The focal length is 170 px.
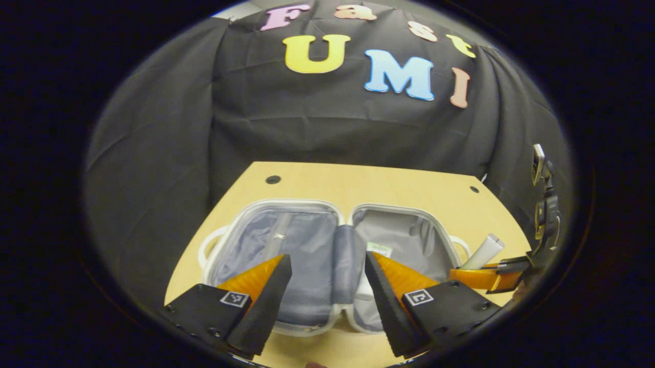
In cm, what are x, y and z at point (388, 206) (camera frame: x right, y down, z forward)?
(15.2, 5.5, 38.3)

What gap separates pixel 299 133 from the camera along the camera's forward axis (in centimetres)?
89.7

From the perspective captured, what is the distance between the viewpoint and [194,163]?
75.2cm

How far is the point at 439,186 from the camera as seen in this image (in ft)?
2.10

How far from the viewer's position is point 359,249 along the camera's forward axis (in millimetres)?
339

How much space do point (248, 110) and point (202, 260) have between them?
95.4 cm

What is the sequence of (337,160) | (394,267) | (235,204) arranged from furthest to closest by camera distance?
(337,160), (235,204), (394,267)

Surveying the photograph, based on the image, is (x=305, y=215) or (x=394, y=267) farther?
(x=305, y=215)

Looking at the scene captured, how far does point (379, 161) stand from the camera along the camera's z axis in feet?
3.08

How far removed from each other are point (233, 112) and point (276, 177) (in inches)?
26.27

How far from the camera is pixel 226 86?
28.24 inches

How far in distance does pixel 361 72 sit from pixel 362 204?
806 millimetres

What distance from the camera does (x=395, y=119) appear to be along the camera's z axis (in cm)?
79.3

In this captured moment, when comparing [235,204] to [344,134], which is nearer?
[235,204]

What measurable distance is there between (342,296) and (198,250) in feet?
1.23

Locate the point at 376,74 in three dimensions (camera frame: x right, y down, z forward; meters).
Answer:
(0.272, -0.695, 0.659)

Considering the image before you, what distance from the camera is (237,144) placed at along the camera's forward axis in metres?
0.96

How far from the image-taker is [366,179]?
66.2 centimetres

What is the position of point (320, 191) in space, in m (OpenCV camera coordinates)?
(-0.022, 0.017, 0.576)

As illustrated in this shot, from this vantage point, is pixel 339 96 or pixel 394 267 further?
pixel 339 96

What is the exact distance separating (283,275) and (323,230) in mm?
234

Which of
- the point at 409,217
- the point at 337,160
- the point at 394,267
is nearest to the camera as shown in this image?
the point at 394,267

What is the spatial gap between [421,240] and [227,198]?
62.2cm
